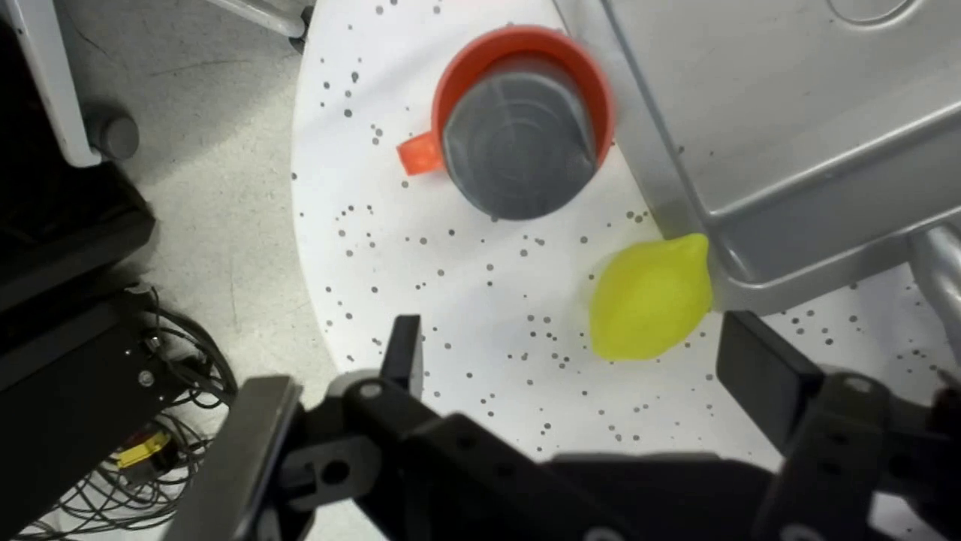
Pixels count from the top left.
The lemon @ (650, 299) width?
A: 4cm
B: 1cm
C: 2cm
A

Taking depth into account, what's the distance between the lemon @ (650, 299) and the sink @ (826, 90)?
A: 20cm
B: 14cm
B

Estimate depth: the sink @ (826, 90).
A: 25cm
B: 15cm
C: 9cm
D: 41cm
A

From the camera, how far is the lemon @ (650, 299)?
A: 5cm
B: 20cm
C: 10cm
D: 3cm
B

